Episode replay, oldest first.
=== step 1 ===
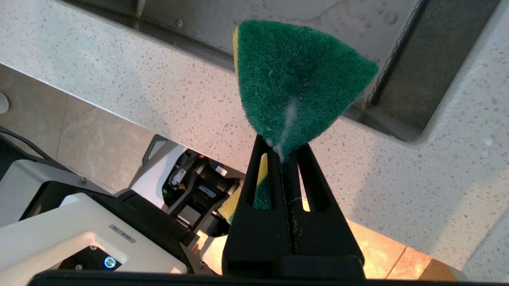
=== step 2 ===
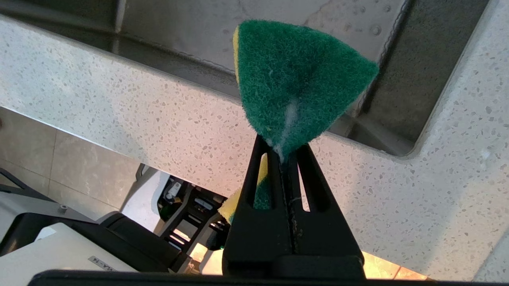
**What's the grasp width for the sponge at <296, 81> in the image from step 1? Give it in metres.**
About 0.043 meters.

